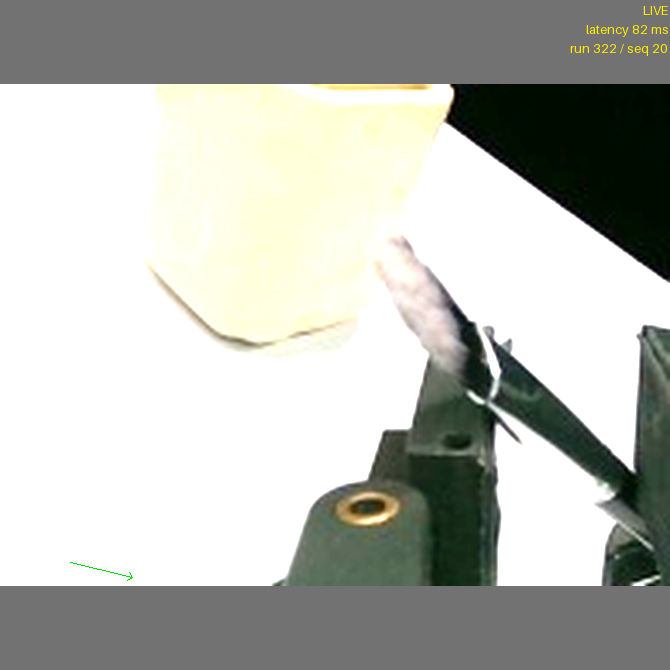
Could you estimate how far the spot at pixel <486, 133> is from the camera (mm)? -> 1071 mm
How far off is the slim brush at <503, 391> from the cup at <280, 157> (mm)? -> 170 mm
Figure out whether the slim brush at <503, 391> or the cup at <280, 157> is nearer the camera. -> the slim brush
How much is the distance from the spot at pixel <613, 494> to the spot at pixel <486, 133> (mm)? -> 1027 mm
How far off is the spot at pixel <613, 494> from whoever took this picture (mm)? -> 111 mm
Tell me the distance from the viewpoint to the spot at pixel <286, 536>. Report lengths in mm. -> 235 mm
